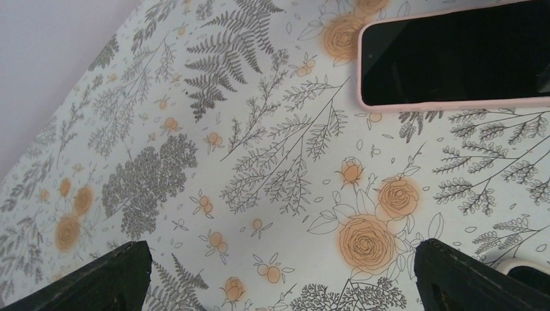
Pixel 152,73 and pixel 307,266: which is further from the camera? Pixel 152,73
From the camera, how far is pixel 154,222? 11.0 in
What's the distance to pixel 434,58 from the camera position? 8.3 in
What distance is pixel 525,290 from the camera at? 2.3 in
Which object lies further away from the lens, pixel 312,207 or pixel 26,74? Pixel 26,74
